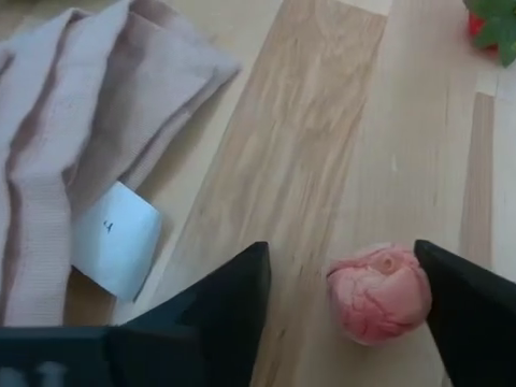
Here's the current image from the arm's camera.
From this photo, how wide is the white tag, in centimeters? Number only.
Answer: 2.3
